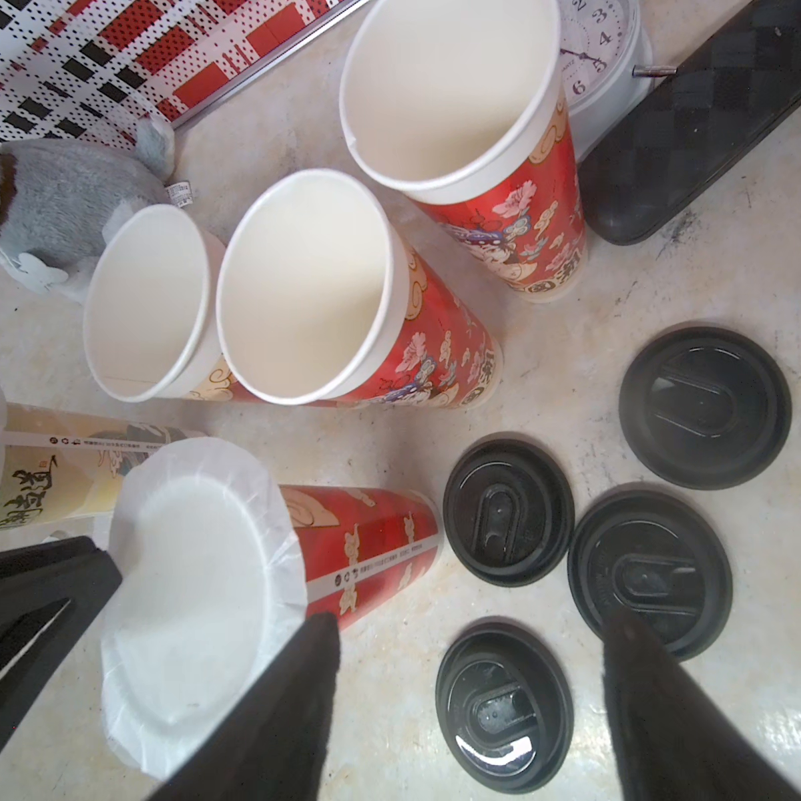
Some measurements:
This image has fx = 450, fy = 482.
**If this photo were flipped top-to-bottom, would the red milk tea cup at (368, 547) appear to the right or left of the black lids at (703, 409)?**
left

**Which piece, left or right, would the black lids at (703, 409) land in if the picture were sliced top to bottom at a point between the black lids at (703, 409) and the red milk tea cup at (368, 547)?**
right

